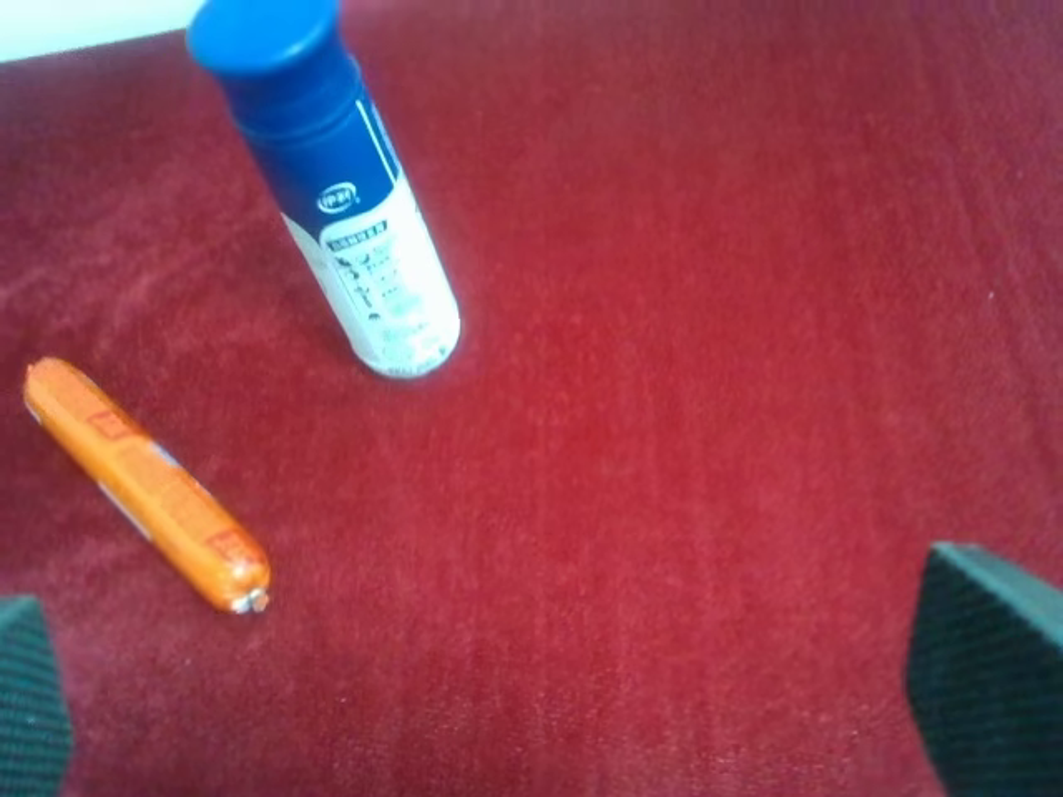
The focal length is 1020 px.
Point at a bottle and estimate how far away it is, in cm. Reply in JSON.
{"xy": [341, 200], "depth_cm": 37.1}
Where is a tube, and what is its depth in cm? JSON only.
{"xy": [146, 482], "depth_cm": 42.5}
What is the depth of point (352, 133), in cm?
35.3
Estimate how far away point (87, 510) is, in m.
0.456
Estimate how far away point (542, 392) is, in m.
0.452
